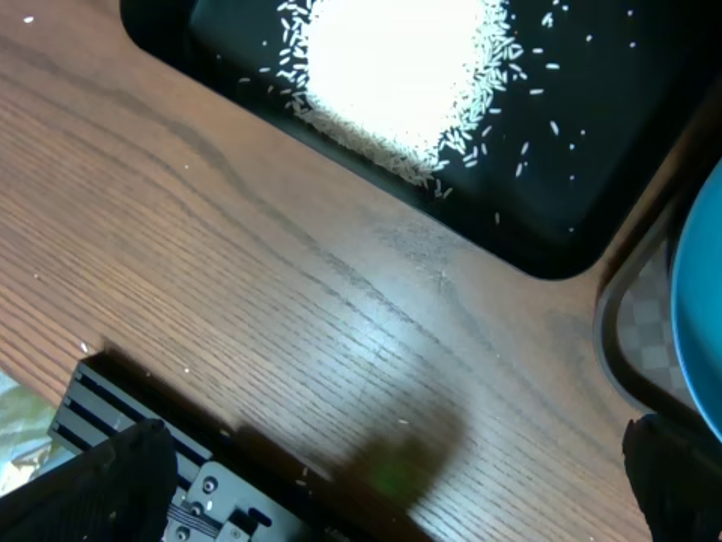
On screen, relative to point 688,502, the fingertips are higher.
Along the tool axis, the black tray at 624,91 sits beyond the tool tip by 0.187 m.
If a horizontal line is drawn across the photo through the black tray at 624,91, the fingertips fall below it.
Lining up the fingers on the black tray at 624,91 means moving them 0.114 m to the right and 0.047 m up.
